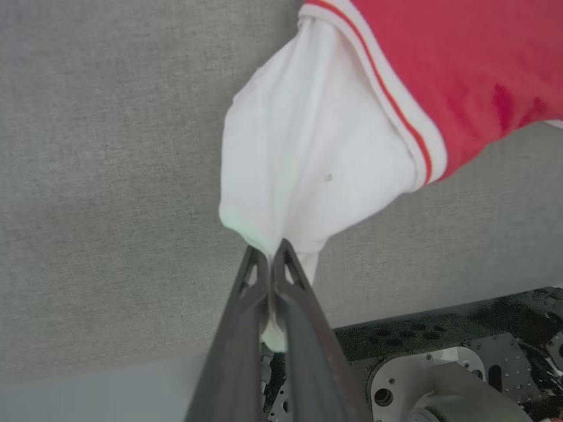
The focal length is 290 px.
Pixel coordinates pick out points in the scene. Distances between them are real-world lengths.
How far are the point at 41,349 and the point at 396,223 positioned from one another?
247 millimetres

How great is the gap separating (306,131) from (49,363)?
0.223m

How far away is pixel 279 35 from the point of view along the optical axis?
16.4cm

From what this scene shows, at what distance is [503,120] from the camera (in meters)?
0.161

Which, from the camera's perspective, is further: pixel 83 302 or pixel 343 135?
pixel 83 302

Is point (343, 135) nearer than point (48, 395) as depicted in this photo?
Yes

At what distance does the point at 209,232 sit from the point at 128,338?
9.5cm

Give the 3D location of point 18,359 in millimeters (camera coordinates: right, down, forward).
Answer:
(-174, 99, 179)

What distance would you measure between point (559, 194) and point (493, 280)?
0.237ft

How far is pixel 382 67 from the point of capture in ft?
0.487

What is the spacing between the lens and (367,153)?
14.7 cm

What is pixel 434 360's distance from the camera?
16.64 inches

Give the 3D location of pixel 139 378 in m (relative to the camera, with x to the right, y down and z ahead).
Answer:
(-0.101, 0.120, 0.201)

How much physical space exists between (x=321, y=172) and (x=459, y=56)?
10.5cm

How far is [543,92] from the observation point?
163 mm

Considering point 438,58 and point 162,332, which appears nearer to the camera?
point 438,58

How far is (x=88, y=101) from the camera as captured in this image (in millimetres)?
153

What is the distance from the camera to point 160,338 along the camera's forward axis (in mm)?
195

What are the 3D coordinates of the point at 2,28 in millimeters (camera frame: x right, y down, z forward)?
(-155, -102, 143)

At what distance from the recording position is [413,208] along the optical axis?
0.187 meters

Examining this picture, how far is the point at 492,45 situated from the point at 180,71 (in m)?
0.177
